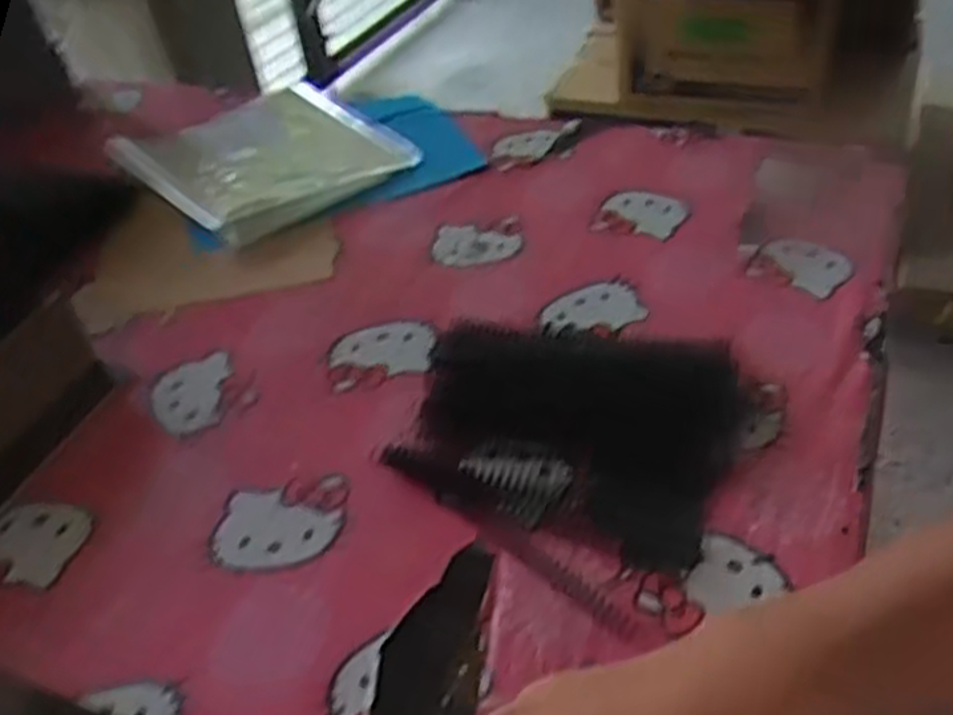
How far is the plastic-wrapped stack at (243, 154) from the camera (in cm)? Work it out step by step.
Opposite edges: (106, 142), (421, 160)
Physical size ≈ 30.8 cm
Apparent size = √((421 - 106)² + (160 - 142)²) = 316 px
Focal length ≈ 960 px
Distance from the camera = focal length × physical size / apparent size = 960 × 30.8 / 316 = 93.6 cm
